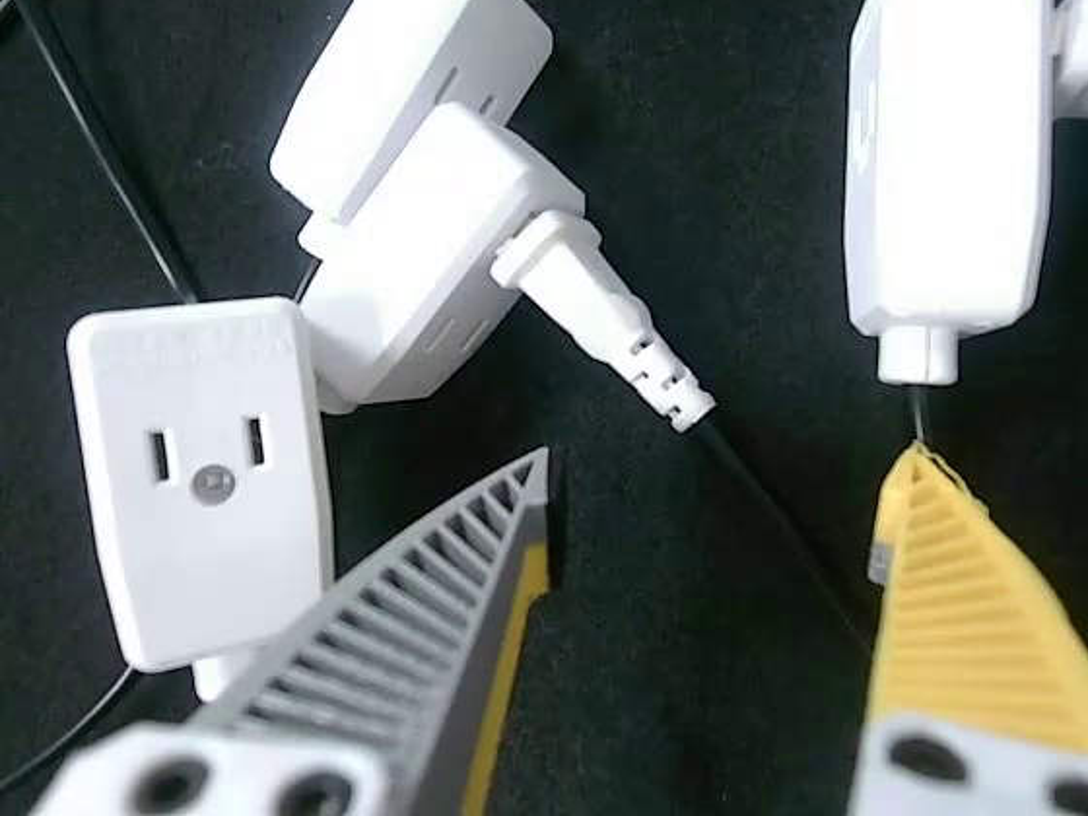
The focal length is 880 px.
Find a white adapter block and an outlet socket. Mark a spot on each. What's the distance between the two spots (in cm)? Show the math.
White adapter block: pixel (952, 136), depth ~ 10.6 cm
Outlet socket: pixel (197, 467), depth ~ 12.0 cm
Difference in the image plane ~ 10.5 cm
Depth difference = 12.0 - 10.6 = 1.4 cm
Distance = sqrt(difference in the image plane**2 + depth difference**2) = sqrt(10.5**2 + 1.4**2) = 10.6 cm
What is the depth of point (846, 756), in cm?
13.0
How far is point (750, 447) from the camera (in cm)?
14.1
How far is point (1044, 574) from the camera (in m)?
0.13
